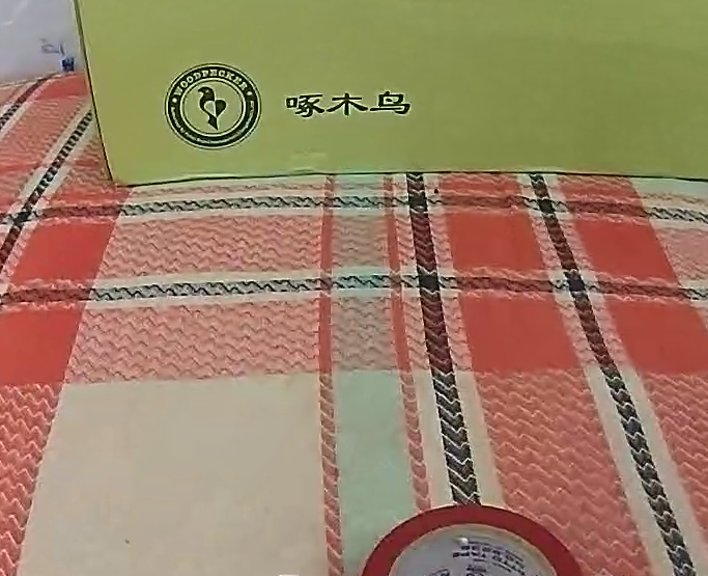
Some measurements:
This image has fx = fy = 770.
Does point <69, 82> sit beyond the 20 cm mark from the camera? Yes.
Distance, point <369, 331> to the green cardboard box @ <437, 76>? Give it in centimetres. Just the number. 10.9
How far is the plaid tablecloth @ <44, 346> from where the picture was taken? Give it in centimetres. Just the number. 23.1
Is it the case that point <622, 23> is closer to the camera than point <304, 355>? No.
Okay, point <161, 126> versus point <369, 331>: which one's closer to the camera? point <369, 331>
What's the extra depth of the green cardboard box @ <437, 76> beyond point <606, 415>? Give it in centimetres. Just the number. 7.6
